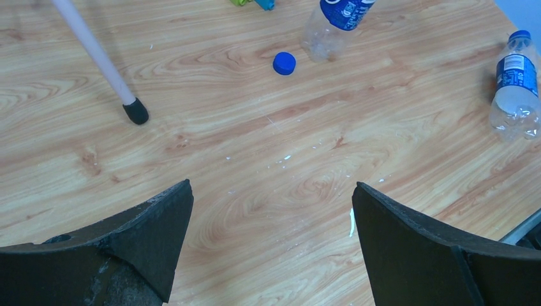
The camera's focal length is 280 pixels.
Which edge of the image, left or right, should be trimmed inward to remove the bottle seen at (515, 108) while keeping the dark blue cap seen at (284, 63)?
right
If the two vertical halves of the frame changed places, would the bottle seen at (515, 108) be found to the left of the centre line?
yes
